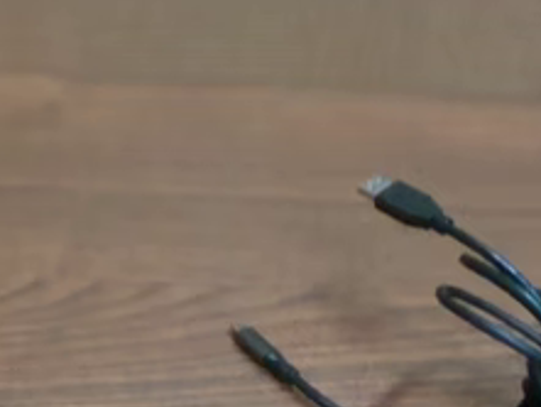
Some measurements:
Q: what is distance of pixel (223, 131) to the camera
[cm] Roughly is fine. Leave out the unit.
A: 56
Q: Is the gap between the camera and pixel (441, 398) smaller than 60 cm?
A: yes
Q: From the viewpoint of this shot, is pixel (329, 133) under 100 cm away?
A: yes
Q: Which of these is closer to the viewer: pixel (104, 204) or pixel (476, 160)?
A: pixel (104, 204)
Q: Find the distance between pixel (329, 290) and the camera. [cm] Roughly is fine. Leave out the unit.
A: 42
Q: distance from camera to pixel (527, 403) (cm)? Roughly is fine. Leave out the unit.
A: 32
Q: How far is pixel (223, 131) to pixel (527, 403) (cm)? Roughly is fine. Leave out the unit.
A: 30
